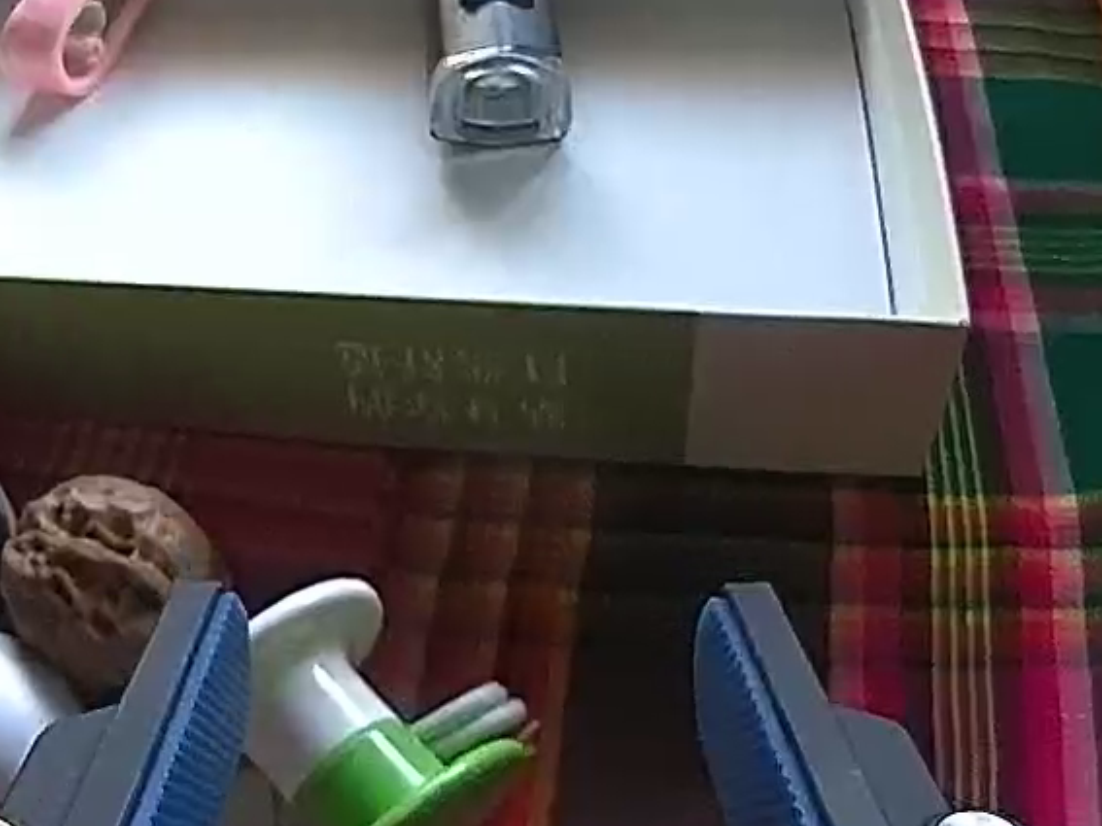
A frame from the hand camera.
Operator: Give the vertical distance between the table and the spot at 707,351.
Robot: around 1.2 in
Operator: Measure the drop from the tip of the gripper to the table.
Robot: around 1.3 in
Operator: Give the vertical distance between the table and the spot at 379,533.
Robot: around 0.0 in
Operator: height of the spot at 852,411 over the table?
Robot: around 0.7 in
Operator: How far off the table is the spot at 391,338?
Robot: around 1.1 in
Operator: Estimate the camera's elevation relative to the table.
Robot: around 6.0 in
